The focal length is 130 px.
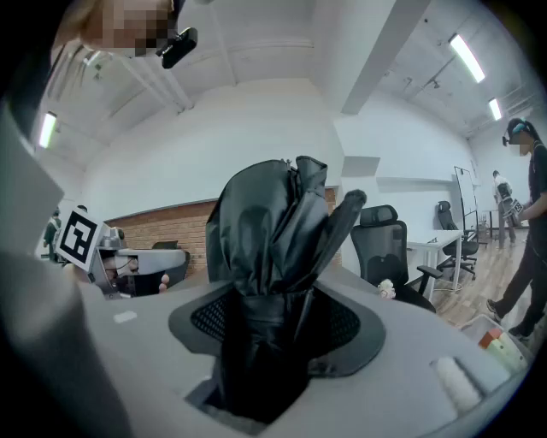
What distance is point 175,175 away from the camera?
1.183 metres

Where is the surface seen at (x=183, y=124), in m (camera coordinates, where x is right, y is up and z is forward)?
(-1.191, 1.194, 1.238)

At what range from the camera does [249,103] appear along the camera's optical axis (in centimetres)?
122.8

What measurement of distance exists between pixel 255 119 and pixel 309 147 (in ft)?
2.237

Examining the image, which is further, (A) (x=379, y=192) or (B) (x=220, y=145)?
(B) (x=220, y=145)

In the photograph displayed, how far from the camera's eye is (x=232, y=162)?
3.847 ft

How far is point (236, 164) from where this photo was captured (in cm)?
116.9

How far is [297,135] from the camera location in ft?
3.839

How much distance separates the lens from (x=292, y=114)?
1191 millimetres

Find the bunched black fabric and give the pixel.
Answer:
(273, 248)

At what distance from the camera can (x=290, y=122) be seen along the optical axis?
1.184m

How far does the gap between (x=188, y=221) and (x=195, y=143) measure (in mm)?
887

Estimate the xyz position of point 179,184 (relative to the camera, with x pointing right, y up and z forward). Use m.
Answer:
(-1.036, 0.349, 1.174)

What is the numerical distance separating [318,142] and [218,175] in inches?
41.34

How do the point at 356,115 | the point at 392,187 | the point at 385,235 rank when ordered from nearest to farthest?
the point at 385,235, the point at 356,115, the point at 392,187

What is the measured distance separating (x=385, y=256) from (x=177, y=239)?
2.071 metres

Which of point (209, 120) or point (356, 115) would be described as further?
point (209, 120)

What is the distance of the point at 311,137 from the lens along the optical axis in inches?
45.87
